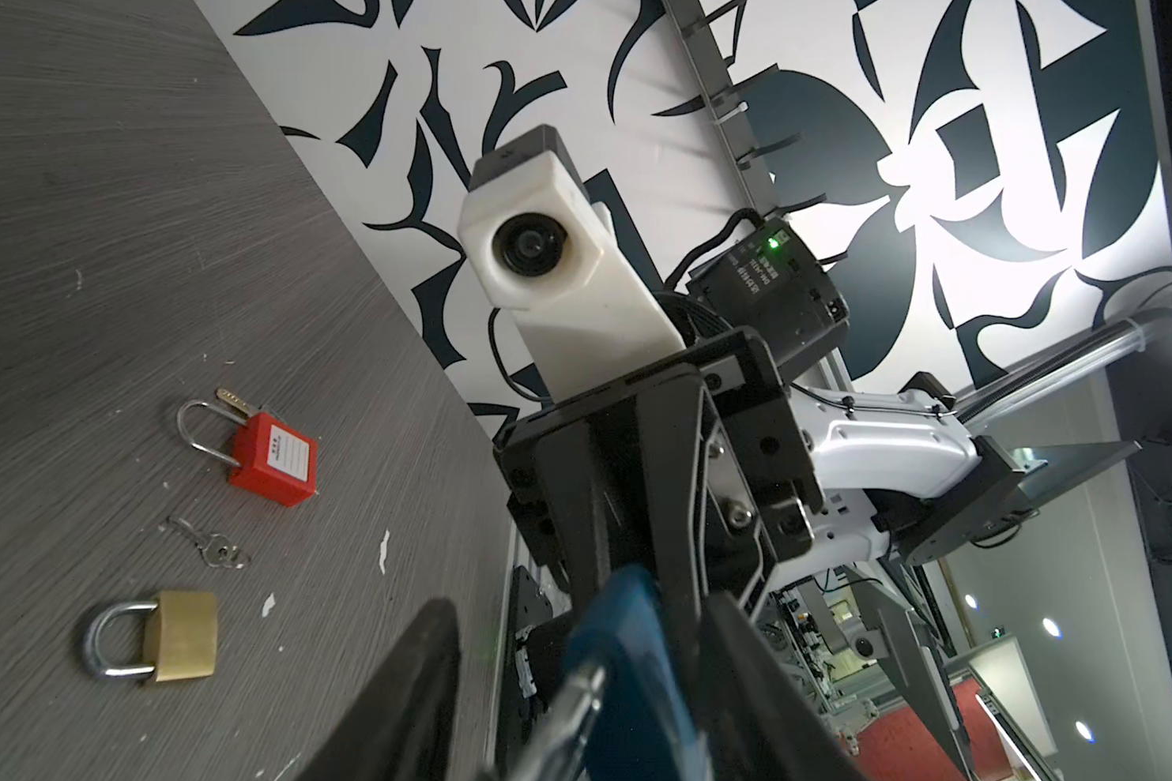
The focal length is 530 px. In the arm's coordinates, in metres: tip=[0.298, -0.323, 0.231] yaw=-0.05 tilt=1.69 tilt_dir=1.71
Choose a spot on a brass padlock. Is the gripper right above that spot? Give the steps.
Brass padlock: pixel (182, 611)
Spot straight below the gripper: (569, 632)
Gap right in the image ~ -0.005 m
Gap up in the image ~ 0.128 m
Image right, in the arm's axes = (cos(yaw), sin(yaw)) = (cos(-0.05), sin(-0.05)) = (0.999, -0.050)
Image up, in the arm's axes = (-sin(yaw), cos(yaw)) = (0.050, 0.999)
Move = gap right * image right + gap up * image up = -0.005 * (0.999, -0.050) + 0.128 * (0.050, 0.999) = (0.001, 0.128) m
Goal = tip + move = (0.298, -0.323) + (0.001, 0.128) = (0.299, -0.195) m
Length of the move = sqrt(0.001**2 + 0.128**2) = 0.128 m
Lined up (within 0.02 m)? 0.128 >= 0.02, so no
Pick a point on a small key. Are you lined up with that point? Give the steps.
Small key: pixel (220, 555)
Spot straight below the gripper: (569, 632)
Gap right in the image ~ -0.009 m
Gap up in the image ~ 0.167 m
Image right, in the arm's axes = (cos(yaw), sin(yaw)) = (cos(-0.05), sin(-0.05)) = (0.999, -0.050)
Image up, in the arm's axes = (-sin(yaw), cos(yaw)) = (0.050, 0.999)
Move = gap right * image right + gap up * image up = -0.009 * (0.999, -0.050) + 0.167 * (0.050, 0.999) = (-0.001, 0.167) m
Goal = tip + move = (0.298, -0.323) + (-0.001, 0.167) = (0.297, -0.156) m
Length of the move = sqrt((-0.001)**2 + 0.167**2) = 0.167 m
Lined up (within 0.02 m)? 0.167 >= 0.02, so no
